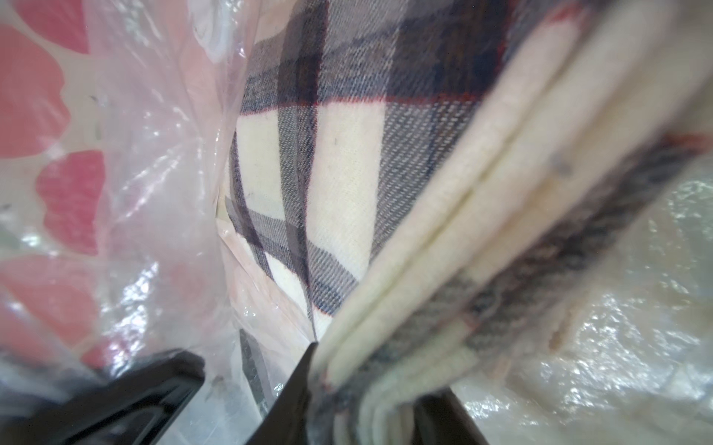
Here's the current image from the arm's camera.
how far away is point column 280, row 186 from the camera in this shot The camera is 174mm from point column 280, row 186.
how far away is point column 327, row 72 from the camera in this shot The camera is 117mm from point column 327, row 72.
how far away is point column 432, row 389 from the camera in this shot The camera is 70mm from point column 432, row 389.
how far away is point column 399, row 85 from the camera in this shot The camera is 86mm from point column 399, row 85.
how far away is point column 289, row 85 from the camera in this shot The camera is 147mm from point column 289, row 85.
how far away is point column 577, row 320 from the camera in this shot The camera is 96mm from point column 577, row 320.
